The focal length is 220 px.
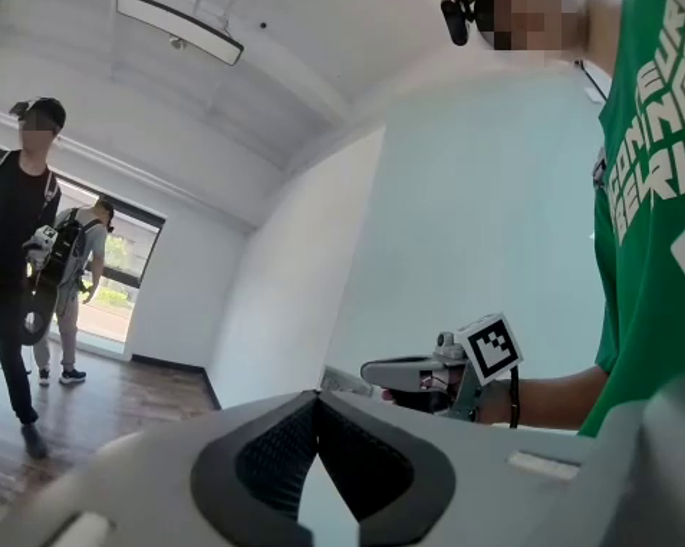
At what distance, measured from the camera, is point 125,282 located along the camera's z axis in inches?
75.88

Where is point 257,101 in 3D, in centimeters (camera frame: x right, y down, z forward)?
(-97.2, -212.7, 214.2)

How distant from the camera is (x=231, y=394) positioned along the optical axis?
1622mm

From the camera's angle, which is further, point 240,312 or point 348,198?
point 240,312

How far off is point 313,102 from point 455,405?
2636mm

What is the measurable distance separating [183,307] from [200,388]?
3.309 feet

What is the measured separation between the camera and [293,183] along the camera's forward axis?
2351 mm

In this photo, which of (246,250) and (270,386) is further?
(246,250)

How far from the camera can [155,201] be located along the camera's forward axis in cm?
206.8

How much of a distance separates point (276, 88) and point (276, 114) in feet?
1.119

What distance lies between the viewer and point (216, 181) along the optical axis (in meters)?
2.364

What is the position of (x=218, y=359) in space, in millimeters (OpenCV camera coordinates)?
(-1381, 973, 2095)

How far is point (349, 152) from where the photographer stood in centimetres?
167.9

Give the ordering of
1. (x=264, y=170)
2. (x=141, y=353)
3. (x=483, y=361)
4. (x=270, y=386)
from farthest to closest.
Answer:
(x=264, y=170) > (x=141, y=353) > (x=270, y=386) > (x=483, y=361)

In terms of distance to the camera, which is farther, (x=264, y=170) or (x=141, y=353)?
(x=264, y=170)

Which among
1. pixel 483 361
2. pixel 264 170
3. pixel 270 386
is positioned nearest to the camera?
pixel 483 361

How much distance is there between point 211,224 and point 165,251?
0.681m

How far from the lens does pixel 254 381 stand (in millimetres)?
1437

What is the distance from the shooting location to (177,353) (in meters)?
2.154

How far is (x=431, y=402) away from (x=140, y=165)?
298.9 cm

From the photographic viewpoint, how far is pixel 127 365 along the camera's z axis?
164.6cm

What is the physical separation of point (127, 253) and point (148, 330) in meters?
1.026

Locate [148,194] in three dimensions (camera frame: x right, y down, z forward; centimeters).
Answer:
(-236.3, -102.9, 200.7)
